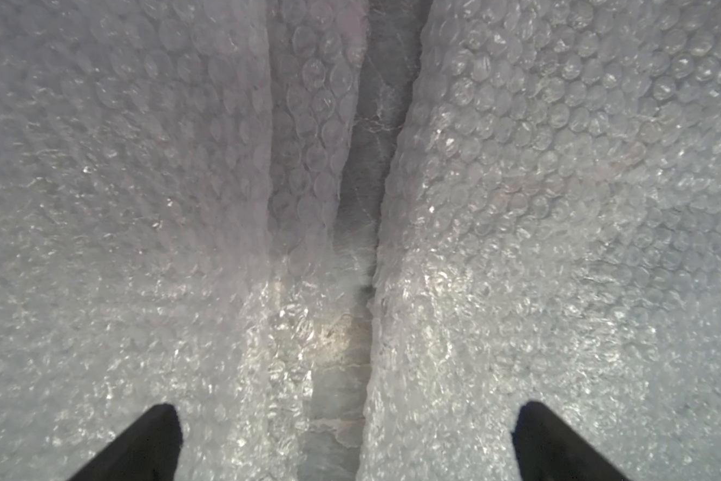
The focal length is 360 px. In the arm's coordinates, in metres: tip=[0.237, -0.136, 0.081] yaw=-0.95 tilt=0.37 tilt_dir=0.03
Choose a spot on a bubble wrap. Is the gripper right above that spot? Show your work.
Bubble wrap: at (617, 251)
Where the gripper would land: (306, 317)
Offset right in the image: about 0.154 m
Offset up in the image: about 0.020 m
Image right, in the arm's axes = (cos(yaw), sin(yaw)) = (cos(-0.95), sin(-0.95)) = (0.582, -0.813)
Image up, in the arm's axes = (-sin(yaw), cos(yaw)) = (0.813, 0.582)
Move = offset right * image right + offset up * image up = 0.154 * (0.582, -0.813) + 0.020 * (0.813, 0.582) = (0.106, -0.114) m
Target = tip + move = (0.237, -0.136) + (0.106, -0.114) = (0.343, -0.250) m
Length of the move = sqrt(0.106^2 + (-0.114)^2) = 0.156 m
Lined up (within 0.02 m)? 0.156 >= 0.02, so no
